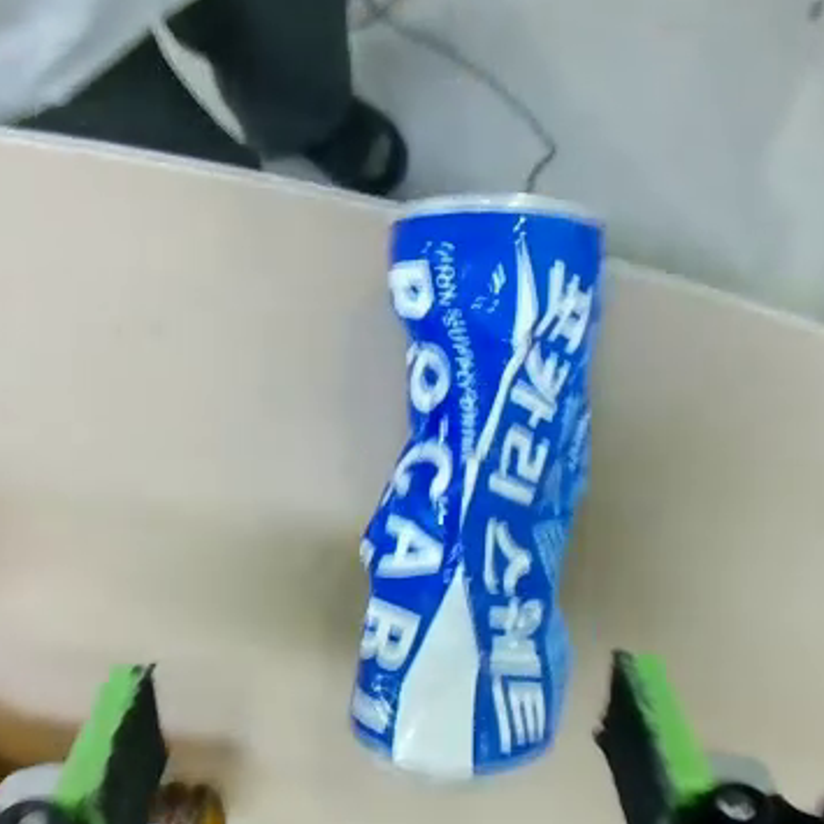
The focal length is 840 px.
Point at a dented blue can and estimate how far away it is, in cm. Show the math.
Position in the image: (474, 495)
Edges: (448, 776), (504, 198)
Apparent span = sqrt((504 - 448)^2 + (776 - 198)^2) = 581 px
Real span ≈ 12.9 cm
Distance from the camera = focal length * real span / apparent span = 840 * 12.9 / 581 = 18.7 cm
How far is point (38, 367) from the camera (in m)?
0.244
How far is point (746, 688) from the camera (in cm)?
22.3
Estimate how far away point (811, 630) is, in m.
0.219
